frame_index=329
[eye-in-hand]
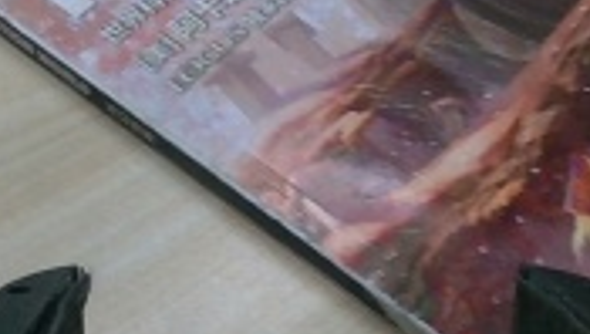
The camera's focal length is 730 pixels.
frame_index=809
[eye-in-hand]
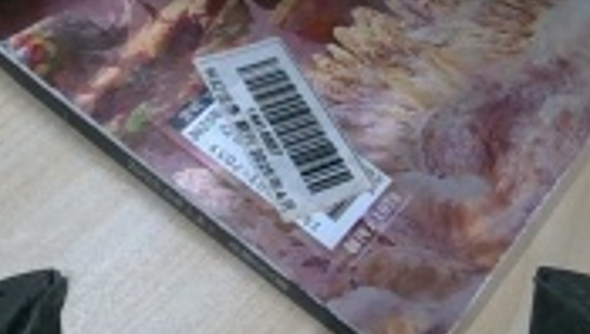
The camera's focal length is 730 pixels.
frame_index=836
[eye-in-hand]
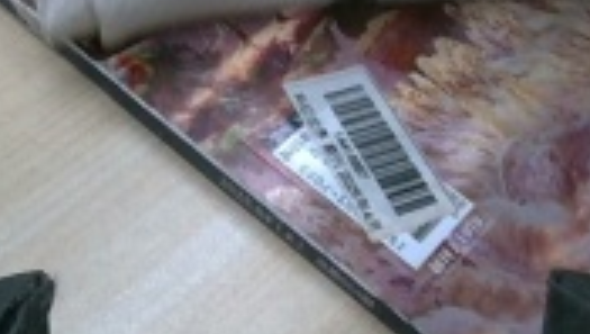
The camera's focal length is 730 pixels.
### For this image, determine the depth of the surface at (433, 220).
5.6 inches

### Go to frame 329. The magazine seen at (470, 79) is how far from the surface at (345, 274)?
2.1 inches

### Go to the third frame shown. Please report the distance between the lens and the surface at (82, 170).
5.6 inches

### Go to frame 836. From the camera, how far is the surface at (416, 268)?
5.3 inches

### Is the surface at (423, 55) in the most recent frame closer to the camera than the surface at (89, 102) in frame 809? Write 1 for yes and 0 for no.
0

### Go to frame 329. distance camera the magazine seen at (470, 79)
6.1 inches

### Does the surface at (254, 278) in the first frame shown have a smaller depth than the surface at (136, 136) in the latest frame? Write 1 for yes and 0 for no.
1

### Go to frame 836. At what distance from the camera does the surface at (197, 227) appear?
5.5 inches

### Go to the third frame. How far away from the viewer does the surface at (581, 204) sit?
5.9 inches

